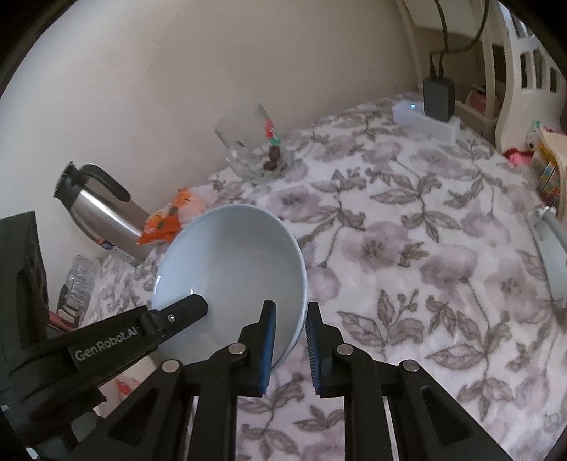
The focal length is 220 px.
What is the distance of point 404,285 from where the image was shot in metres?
0.181

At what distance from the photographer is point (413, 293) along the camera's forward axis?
17.4 cm

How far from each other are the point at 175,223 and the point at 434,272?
0.391 metres

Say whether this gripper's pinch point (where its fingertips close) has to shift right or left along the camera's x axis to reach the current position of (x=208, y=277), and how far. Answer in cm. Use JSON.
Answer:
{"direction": "left", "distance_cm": 6.3}

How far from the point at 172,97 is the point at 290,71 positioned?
0.782 ft

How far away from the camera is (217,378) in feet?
0.192

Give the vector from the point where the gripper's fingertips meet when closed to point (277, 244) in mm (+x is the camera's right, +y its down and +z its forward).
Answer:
(-7, -40, 7)

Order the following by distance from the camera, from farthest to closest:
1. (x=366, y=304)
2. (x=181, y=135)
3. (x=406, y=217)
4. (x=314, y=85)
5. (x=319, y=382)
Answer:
1. (x=181, y=135)
2. (x=314, y=85)
3. (x=406, y=217)
4. (x=366, y=304)
5. (x=319, y=382)

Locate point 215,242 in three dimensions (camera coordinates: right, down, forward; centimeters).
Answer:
(-5.4, -0.6, 15.9)

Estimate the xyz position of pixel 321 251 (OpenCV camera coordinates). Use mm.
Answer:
(37, 2, 238)

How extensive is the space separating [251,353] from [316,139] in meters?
0.364

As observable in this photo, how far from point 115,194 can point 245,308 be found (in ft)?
1.147

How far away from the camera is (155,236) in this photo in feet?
1.211

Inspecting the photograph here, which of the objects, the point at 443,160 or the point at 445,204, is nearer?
the point at 445,204

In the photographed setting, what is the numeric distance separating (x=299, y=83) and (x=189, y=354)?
0.469 m

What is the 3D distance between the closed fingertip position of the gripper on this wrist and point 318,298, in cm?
9.0

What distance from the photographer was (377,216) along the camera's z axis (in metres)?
0.228

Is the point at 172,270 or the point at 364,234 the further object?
the point at 364,234

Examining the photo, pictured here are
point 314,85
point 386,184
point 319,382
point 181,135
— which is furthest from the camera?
point 181,135

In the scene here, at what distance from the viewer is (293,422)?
0.158 meters

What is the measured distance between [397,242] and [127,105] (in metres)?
0.539

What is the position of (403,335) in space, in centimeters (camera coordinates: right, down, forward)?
(10.1, 7.5, 16.1)

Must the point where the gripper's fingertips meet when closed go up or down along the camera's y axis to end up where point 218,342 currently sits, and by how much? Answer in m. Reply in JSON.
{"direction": "down", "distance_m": 0.028}

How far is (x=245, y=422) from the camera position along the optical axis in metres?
0.173

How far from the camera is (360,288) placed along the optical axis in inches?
7.87

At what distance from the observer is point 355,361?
0.223 ft

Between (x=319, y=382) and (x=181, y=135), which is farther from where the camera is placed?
(x=181, y=135)
